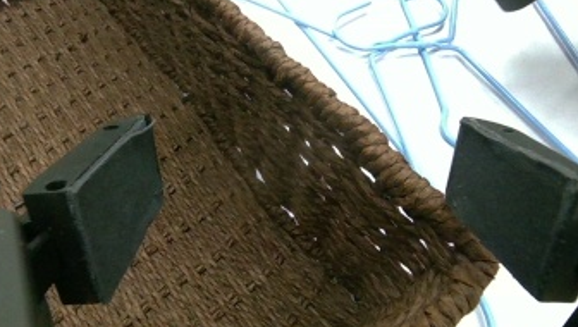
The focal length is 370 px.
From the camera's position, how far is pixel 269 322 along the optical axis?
0.628 ft

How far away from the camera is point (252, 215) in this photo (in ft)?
0.725

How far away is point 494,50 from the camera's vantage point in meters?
0.314

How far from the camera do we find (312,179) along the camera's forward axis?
160 millimetres

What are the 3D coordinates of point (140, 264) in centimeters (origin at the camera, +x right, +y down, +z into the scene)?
(-8.2, 5.6, 20.3)

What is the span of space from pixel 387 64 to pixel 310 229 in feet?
0.542

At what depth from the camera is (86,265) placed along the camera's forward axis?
69mm

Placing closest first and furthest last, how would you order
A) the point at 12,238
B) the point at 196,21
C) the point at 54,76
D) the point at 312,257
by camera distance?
the point at 12,238
the point at 196,21
the point at 312,257
the point at 54,76

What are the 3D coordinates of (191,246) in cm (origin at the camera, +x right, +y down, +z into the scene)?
(-5.5, 4.7, 21.0)

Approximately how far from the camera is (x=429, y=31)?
320 millimetres

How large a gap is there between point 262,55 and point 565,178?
98 millimetres

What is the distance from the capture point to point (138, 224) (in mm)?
89

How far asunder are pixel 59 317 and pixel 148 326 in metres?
0.046

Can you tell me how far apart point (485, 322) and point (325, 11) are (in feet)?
0.861

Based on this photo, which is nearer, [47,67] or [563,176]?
[563,176]

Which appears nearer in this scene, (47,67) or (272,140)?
(272,140)

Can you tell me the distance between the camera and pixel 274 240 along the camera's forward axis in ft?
0.704

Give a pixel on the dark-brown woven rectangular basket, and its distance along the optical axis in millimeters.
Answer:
[281, 179], 194 millimeters
